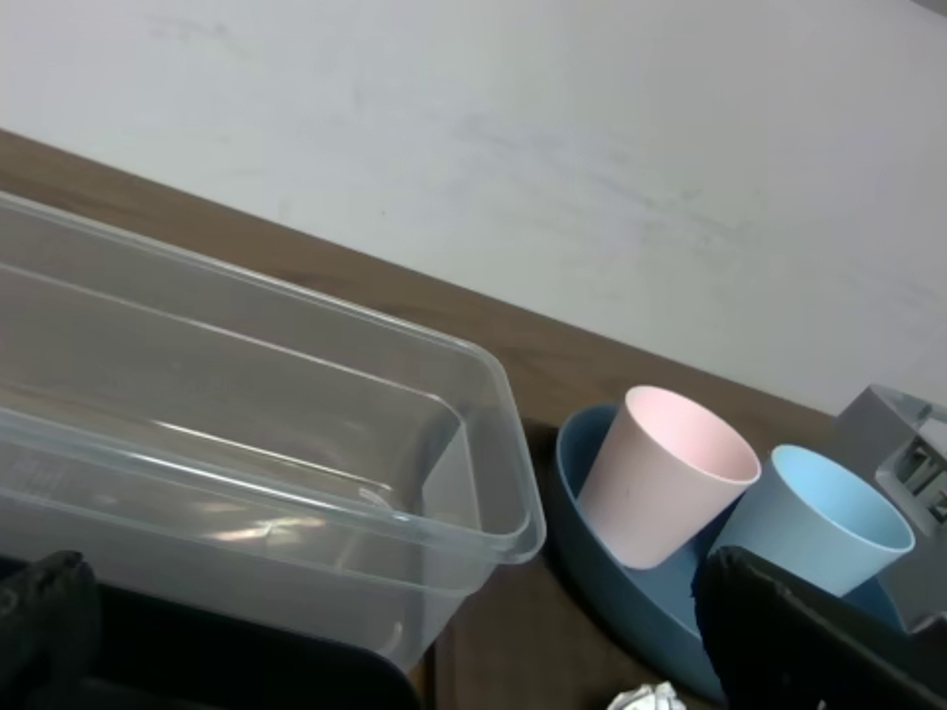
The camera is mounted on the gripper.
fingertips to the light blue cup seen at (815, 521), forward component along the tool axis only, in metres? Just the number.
0.178
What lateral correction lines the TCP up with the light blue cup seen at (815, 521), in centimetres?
right: 21.1
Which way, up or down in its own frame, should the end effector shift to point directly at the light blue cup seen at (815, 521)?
down
